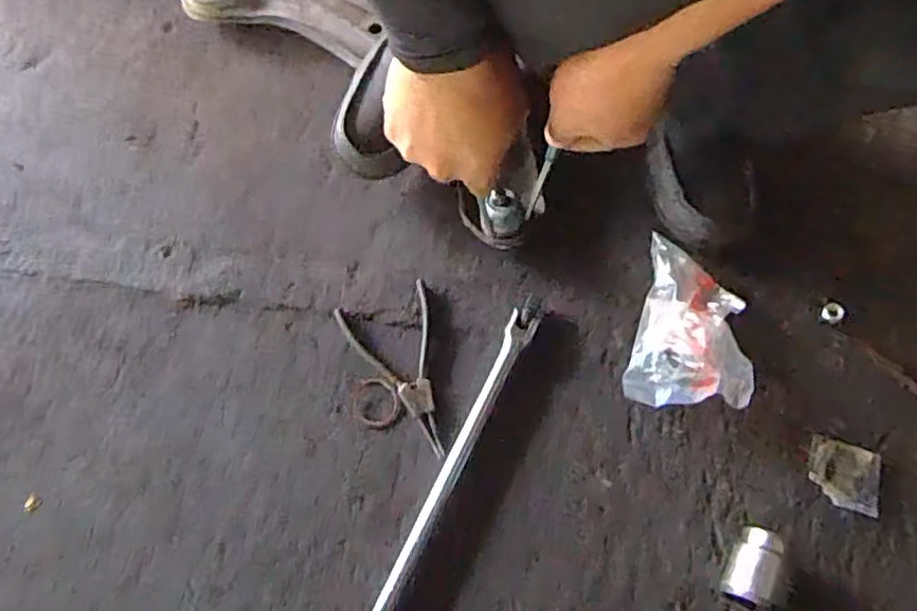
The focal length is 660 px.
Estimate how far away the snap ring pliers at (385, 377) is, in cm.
62.6
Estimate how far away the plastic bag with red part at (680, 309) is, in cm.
61.6
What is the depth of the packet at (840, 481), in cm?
58.4
